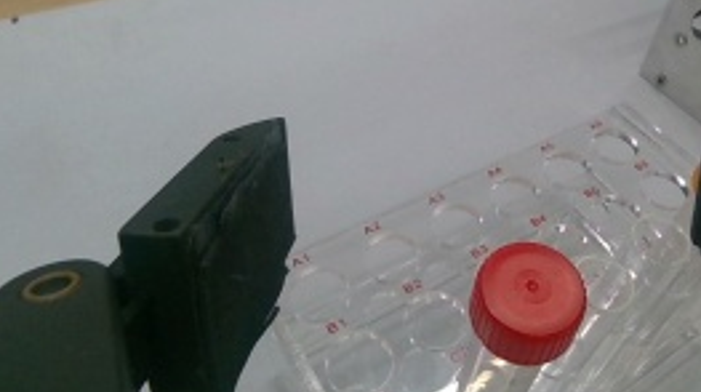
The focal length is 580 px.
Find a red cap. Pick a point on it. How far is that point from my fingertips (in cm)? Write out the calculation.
Where the fingertips would meet: at (485, 157), depth ≈ 11.2 cm
Red cap: at (531, 294), depth ≈ 10.4 cm
Forward = object depth − fingertip depth = 10.4 − 11.2 = -0.8 cm
Right of the fingertips ≈ 0.8 cm
Down from the fingertips ≈ 2.5 cm
Distance = √(forward² + right² + down²) = √((-0.8)² + 0.8² + 2.5²) = 2.7 cm
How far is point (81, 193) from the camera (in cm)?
26.8
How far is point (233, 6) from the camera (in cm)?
37.9
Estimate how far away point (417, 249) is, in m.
0.179
